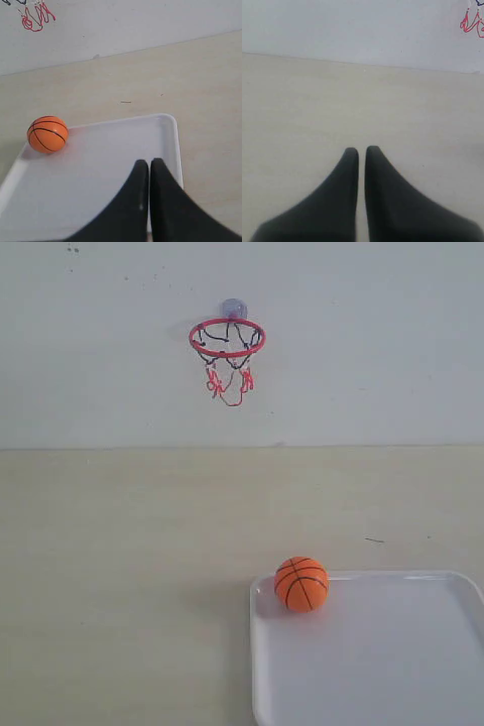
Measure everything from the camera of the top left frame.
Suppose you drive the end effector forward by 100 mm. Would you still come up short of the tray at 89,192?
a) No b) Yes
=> b
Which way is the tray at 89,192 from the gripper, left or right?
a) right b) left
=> b
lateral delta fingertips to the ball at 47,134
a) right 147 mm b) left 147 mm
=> b
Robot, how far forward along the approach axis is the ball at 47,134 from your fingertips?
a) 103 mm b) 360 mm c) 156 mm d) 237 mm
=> d
